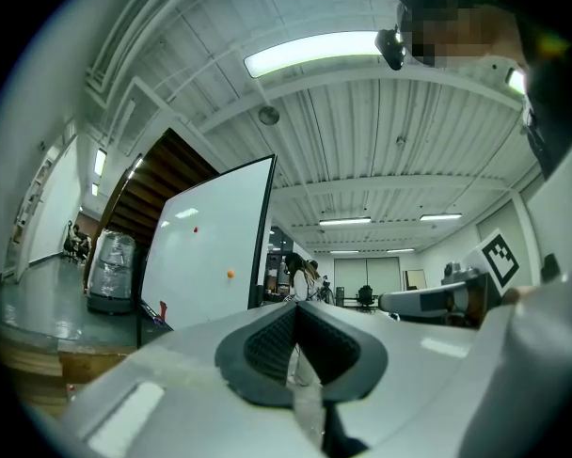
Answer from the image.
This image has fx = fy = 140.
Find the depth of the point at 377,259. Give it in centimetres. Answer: roughly 475.0 cm
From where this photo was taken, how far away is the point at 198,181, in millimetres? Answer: roughly 2169 mm
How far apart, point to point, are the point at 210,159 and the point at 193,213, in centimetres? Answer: roughly 146.4 cm
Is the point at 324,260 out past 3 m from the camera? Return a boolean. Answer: true
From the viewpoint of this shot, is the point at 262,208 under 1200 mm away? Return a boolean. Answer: true
